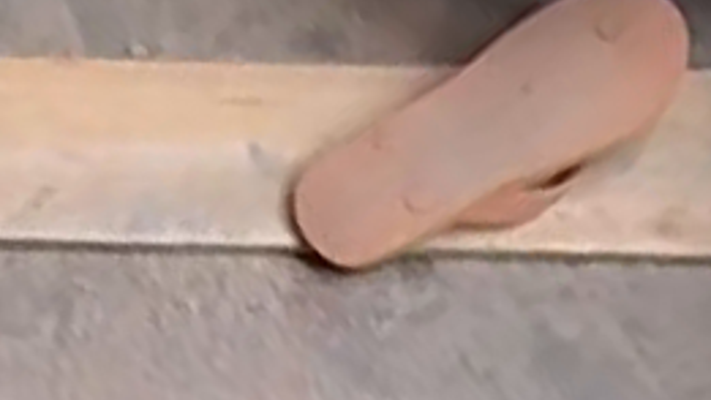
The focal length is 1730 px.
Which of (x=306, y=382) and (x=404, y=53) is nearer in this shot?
(x=306, y=382)

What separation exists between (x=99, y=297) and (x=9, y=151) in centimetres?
11.0

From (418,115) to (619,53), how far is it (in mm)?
111

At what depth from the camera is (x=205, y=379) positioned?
879 mm

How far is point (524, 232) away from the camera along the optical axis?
899mm

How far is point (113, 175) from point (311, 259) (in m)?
0.123

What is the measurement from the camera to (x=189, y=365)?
34.80 inches

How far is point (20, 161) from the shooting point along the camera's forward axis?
0.949 meters

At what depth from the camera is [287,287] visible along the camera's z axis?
89.9cm

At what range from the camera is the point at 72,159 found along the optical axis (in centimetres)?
94.8

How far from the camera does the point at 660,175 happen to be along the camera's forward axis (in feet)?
2.998

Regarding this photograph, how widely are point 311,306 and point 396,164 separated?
0.087 meters

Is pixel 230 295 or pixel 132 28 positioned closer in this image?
pixel 230 295

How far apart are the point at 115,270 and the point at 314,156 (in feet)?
0.401

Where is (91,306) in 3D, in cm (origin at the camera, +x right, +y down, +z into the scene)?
(-13.9, 5.6, 90.3)

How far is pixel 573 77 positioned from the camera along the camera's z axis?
90.6 centimetres

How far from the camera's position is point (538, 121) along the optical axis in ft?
2.963

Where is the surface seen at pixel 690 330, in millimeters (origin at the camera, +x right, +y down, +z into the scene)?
(171, 67, 881)

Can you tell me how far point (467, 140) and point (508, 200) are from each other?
0.038 m

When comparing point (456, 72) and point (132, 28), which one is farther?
point (132, 28)

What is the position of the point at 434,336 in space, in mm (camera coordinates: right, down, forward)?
(41, 70, 891)
